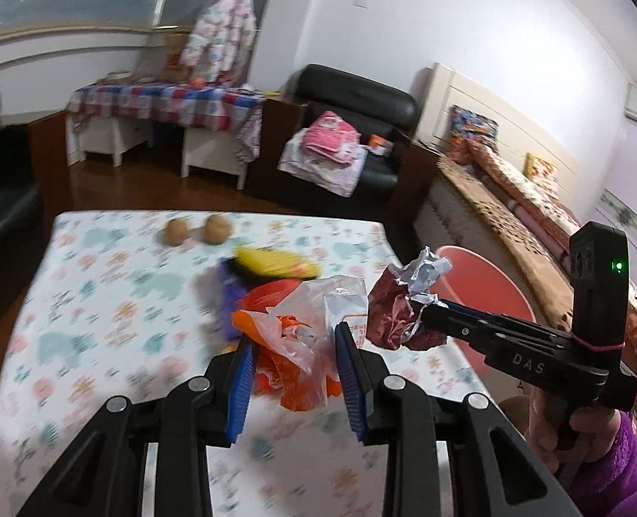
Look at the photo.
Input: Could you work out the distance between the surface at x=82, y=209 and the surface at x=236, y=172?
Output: About 87.1 centimeters.
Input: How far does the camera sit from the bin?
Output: Estimated at 48.6 centimeters.
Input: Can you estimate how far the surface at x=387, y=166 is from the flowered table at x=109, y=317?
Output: 144.0 centimeters or so.
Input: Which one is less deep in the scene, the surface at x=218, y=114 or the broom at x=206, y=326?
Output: No broom in view, so I can't say.
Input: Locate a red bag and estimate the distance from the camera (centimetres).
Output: x=269, y=294, 22.2 centimeters
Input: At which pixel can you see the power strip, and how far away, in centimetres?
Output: I'd need a view that shows the power strip, and this one doesn't.
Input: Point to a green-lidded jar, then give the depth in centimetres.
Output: I don't see the green-lidded jar anywhere in the frame.
